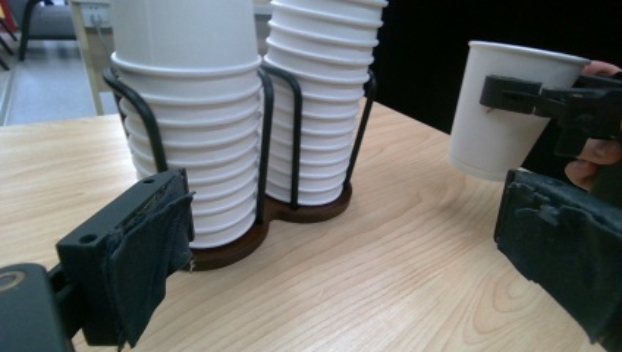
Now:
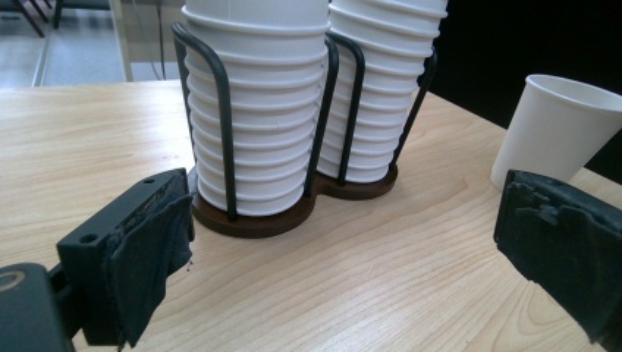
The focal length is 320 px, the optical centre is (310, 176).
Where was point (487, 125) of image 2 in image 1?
[444, 137]
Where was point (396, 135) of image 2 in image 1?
[345, 157]
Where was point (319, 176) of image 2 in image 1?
[271, 202]
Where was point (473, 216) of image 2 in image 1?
[425, 229]
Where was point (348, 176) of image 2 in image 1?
[300, 200]
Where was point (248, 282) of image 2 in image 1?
[196, 316]
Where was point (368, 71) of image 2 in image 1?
[306, 100]
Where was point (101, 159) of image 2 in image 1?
[51, 199]
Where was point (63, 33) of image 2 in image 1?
[30, 64]
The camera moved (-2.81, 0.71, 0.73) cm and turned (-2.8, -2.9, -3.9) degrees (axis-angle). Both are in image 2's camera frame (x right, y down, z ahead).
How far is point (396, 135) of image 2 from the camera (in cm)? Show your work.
Match in image 1: (345, 157)
Lens distortion: small
Corrected for the turn = (345, 157) rotated by (2.8, 2.9, 3.9) degrees = (363, 144)
Parallax in x = 363 - 396 = -33 px
Pixels from centre = 363 - 310 = 53 px
Depth = (focal length × move right - pixels from centre × move ahead) / parallax = (320 × (-2.81) - 53 × 0.73) / (-33) = (-899.2 - 38.69) / (-33) = -937.89 / (-33) = 28.4 cm
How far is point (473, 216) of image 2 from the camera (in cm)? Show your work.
Match in image 1: (425, 229)
Lens distortion: small
Corrected for the turn = (425, 229) rotated by (2.8, 2.9, 3.9) degrees = (439, 222)
Parallax in x = 439 - 473 = -34 px
Pixels from centre = 439 - 310 = 129 px
Depth = (focal length × move right - pixels from centre × move ahead) / parallax = (320 × (-2.81) - 129 × 0.73) / (-34) = (-899.2 - 94.17) / (-34) = -993.37 / (-34) = 29.2 cm
